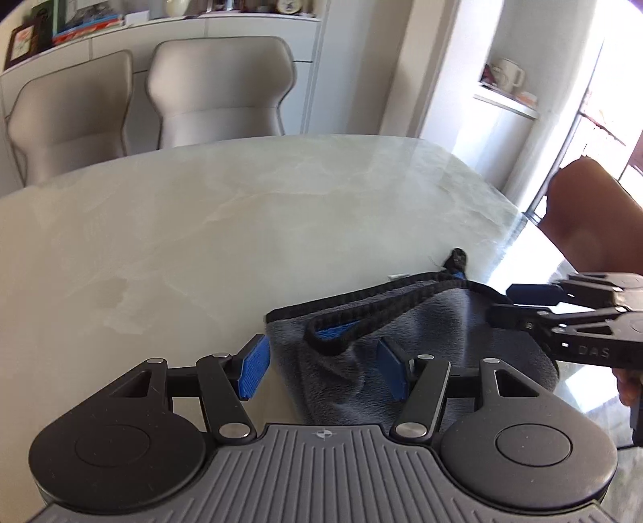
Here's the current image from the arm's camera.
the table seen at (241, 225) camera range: 274 mm
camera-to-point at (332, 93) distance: 1104 mm
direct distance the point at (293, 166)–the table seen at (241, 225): 132 mm
